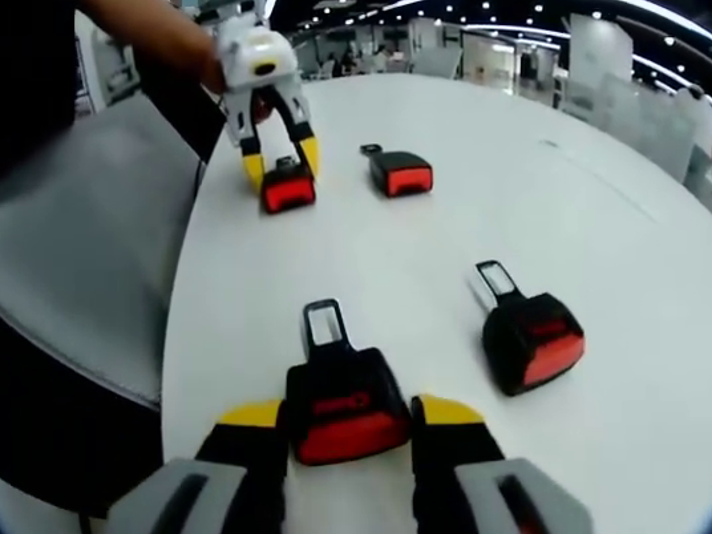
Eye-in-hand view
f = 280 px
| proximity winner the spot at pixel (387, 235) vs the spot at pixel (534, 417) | the spot at pixel (534, 417) |
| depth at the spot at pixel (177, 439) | 4.3 inches |
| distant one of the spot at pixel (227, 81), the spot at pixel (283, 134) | the spot at pixel (283, 134) |
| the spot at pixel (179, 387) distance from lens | 5.3 inches |
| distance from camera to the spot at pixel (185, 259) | 8.8 inches |
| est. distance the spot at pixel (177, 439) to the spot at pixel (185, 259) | 6.5 inches |
